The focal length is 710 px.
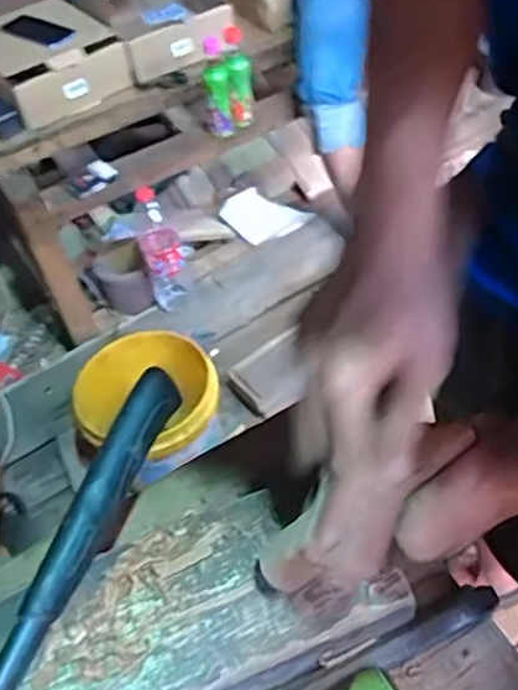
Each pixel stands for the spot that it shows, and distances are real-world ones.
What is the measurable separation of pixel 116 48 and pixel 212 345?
65.7 centimetres

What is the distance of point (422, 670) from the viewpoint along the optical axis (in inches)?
17.16

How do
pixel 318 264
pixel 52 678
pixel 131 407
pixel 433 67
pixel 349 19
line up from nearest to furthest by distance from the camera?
pixel 433 67
pixel 52 678
pixel 131 407
pixel 349 19
pixel 318 264

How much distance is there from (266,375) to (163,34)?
29.76 inches

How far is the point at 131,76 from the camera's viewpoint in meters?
1.518

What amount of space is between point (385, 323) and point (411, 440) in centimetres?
6.1

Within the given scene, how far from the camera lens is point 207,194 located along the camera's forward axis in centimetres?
192.4

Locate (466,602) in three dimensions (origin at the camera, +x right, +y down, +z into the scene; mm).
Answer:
(132, 162, 442)

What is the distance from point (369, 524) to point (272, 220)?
1.490 m

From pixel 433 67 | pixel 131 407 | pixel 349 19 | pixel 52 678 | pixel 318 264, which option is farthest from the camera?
pixel 318 264

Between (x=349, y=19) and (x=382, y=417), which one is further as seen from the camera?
(x=349, y=19)

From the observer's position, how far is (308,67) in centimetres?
144.7

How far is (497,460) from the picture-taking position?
0.359 metres

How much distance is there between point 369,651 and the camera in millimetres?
433

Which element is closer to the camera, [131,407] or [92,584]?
[92,584]

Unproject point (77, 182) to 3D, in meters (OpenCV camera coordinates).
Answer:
(-0.340, -0.312, 1.393)

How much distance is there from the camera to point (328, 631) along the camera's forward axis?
41.4 centimetres

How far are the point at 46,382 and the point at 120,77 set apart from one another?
655 mm

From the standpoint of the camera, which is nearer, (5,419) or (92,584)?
(92,584)

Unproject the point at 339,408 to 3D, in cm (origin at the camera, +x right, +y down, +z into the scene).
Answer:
(4.1, 3.1, 35.0)

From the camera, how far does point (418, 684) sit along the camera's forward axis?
0.433m

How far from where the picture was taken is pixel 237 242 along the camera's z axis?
1779 millimetres

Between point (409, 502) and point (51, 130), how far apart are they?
1.317 meters
